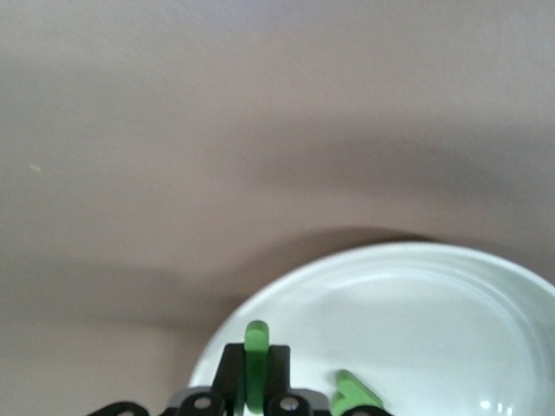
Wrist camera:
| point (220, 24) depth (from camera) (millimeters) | 174 |
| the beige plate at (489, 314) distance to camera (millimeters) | 203 |
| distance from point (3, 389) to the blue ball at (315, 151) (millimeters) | no blue ball in this image |
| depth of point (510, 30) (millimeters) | 171 |
